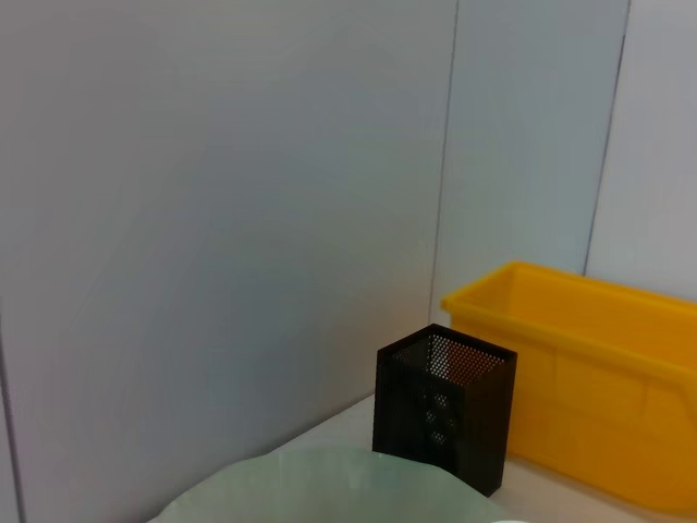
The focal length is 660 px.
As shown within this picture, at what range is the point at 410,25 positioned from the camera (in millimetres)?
536

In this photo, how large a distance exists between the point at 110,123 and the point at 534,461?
0.40 metres

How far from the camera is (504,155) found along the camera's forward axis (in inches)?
27.50

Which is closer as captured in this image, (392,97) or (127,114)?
(127,114)

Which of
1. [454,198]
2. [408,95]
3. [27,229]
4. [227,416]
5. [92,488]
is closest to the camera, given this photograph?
[27,229]

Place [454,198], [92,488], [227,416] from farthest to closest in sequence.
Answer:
[454,198]
[227,416]
[92,488]

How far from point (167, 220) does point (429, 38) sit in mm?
286

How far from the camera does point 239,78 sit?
1.380 ft

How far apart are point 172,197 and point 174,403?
14.2cm

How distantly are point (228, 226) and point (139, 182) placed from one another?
73 mm

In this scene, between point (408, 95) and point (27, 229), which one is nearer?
point (27, 229)

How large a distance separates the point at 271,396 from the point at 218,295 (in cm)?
10.9

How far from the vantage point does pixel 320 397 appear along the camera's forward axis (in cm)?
56.5

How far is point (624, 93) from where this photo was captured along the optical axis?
0.87 meters

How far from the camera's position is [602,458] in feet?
1.60

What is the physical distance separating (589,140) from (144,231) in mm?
652

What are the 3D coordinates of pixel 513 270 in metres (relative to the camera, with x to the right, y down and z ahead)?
(0.161, 0.005, 0.621)

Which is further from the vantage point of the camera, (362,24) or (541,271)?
(541,271)

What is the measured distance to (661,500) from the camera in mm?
470

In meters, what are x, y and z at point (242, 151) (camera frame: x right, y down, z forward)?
(-0.065, -0.074, 0.436)

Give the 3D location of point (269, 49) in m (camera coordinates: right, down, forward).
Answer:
(-0.047, -0.140, 0.434)

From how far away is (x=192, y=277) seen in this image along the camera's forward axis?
43.1 cm

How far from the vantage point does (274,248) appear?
0.48 metres
